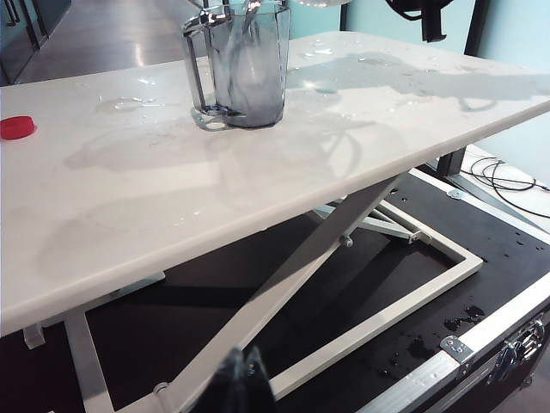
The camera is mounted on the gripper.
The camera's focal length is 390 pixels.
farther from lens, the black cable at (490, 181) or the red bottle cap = black cable
